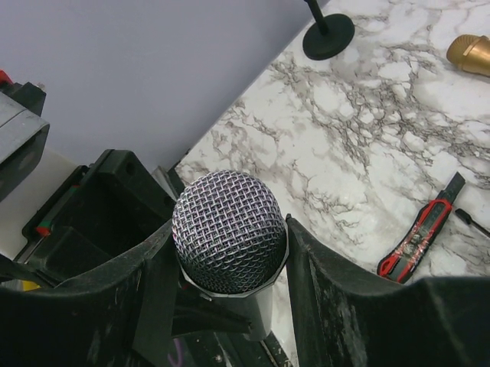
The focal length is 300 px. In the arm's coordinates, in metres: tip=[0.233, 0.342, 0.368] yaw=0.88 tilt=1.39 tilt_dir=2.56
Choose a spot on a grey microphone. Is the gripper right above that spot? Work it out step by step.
Grey microphone: at (228, 225)
Going straight down, the gripper lands at: (234, 224)
Offset right in the picture ~ 0.020 m
Offset up in the picture ~ -0.015 m
Picture right, in the arm's axes = (cos(yaw), sin(yaw)) = (cos(0.88), sin(0.88)) = (0.637, 0.771)
Picture up, in the arm's axes = (-sin(yaw), cos(yaw)) = (-0.771, 0.637)
Move = offset right * picture right + offset up * picture up = 0.020 * (0.637, 0.771) + (-0.015) * (-0.771, 0.637) = (0.024, 0.006) m
New position = tip + move = (0.233, 0.342) + (0.024, 0.006) = (0.257, 0.348) m
Distance to move = sqrt(0.024**2 + 0.006**2) = 0.025 m
Lined up (within 0.02 m)? 0.025 >= 0.02, so no
